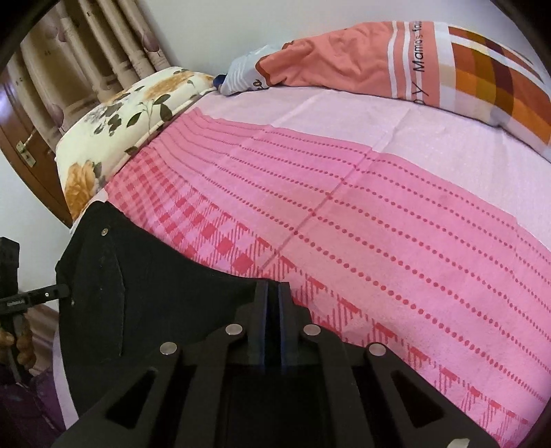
the spot at 355,321 vs the spot at 315,263 nearer:
The spot at 355,321
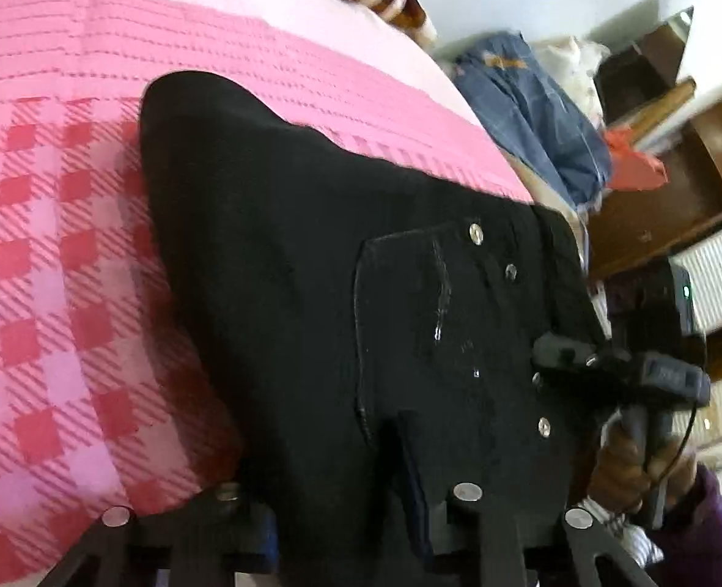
the spot at 260,431 vs the spot at 324,285 nearer:
The spot at 260,431
